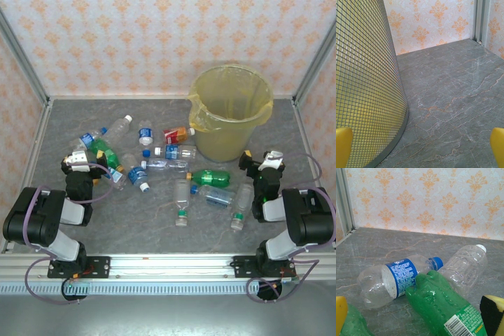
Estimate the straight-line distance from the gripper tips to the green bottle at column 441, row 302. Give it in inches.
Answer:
3.1
